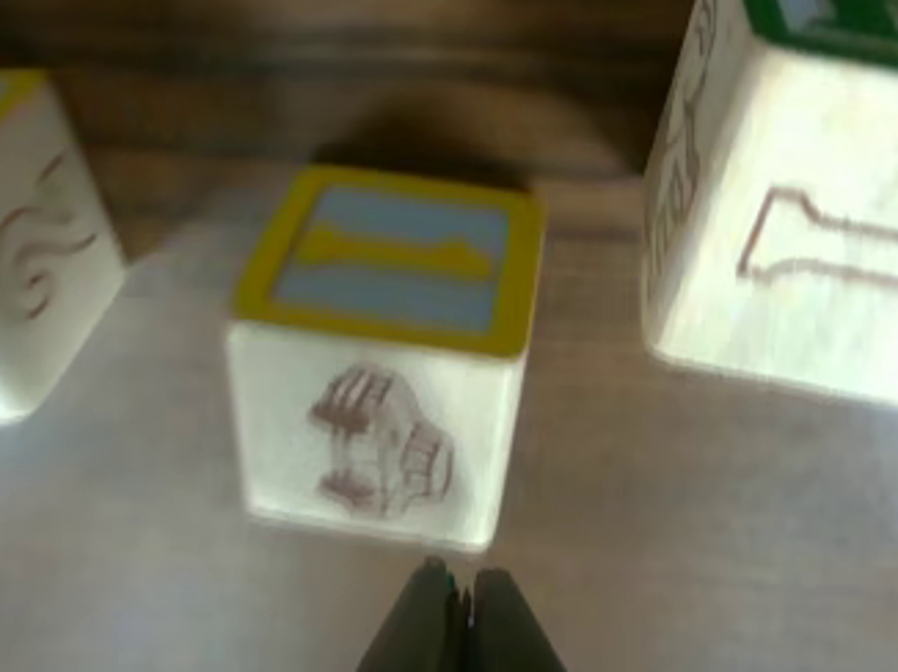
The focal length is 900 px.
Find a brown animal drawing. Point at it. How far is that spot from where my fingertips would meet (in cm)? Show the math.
Where the fingertips would meet: pixel (456, 612), depth ≈ 9.5 cm
Brown animal drawing: pixel (389, 475), depth ≈ 9.4 cm
Ahead = object depth - fingertip depth = 9.4 - 9.5 = -0.1 cm
Right of the fingertips ≈ -0.7 cm
Down from the fingertips ≈ -1.5 cm
Straight-line distance = √(ahead² + right² + down²) = √((-0.1)² + (-0.7)² + (-1.5)²) = 1.7 cm
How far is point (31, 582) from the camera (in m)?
0.182
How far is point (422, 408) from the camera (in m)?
0.088
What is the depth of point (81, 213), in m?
0.110
